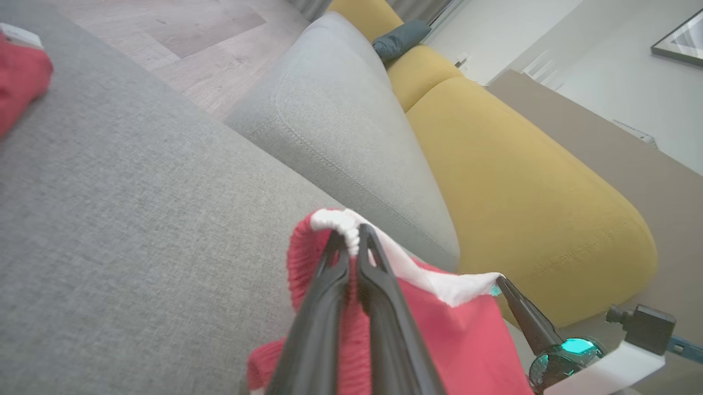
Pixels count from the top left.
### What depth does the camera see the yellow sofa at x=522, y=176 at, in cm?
68.6

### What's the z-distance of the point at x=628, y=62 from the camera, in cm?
126.6

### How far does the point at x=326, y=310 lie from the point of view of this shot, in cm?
6.8

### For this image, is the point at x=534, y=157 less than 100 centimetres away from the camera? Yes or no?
Yes.

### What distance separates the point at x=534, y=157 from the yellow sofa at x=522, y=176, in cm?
6.8

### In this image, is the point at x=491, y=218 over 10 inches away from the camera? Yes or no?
Yes.

